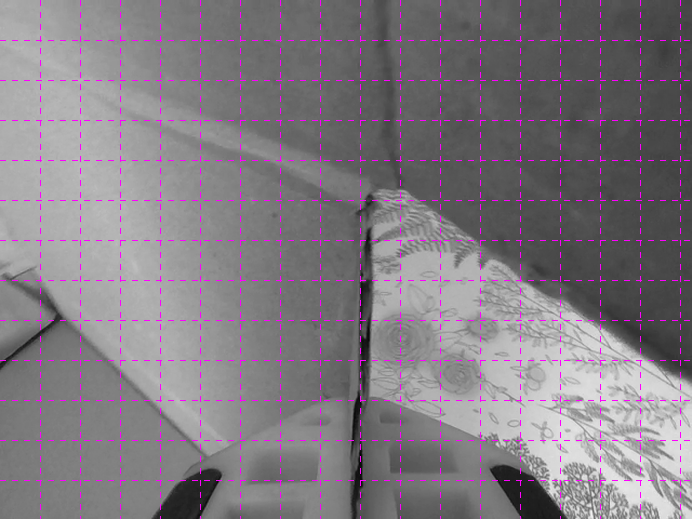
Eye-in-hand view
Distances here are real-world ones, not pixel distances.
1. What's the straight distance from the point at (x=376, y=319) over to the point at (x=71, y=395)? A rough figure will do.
around 213 mm
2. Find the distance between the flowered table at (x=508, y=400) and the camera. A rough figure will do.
around 268 mm
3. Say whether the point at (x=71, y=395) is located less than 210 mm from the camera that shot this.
no
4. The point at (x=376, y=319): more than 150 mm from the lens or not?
yes
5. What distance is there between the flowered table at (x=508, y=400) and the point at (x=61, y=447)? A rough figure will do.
around 285 mm
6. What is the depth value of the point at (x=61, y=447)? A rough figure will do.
around 263 mm
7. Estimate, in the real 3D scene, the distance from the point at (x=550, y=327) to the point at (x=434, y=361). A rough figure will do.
around 87 mm
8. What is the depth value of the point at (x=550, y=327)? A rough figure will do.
around 294 mm
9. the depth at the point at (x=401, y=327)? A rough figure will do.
around 299 mm
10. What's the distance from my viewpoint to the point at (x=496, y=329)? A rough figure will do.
around 295 mm
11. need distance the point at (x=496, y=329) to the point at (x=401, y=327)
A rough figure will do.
around 66 mm
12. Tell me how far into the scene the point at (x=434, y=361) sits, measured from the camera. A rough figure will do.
around 284 mm
